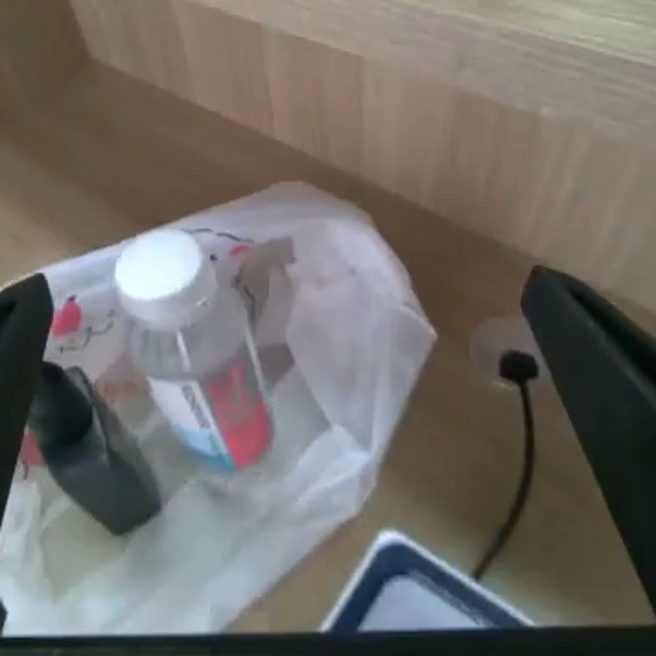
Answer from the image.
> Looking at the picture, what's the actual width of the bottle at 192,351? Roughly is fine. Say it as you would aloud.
Five centimetres
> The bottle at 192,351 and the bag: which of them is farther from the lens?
The bag
